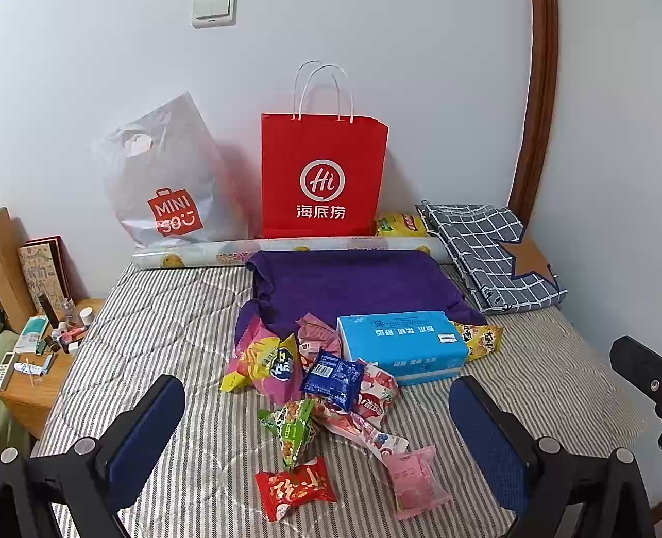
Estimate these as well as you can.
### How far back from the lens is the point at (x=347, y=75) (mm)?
583

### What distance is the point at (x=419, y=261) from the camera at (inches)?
23.8

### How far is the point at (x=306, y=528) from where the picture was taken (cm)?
21.5

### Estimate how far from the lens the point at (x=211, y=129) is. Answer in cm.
59.3

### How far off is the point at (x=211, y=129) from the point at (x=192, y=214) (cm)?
20.4

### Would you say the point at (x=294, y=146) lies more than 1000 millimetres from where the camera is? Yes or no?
no

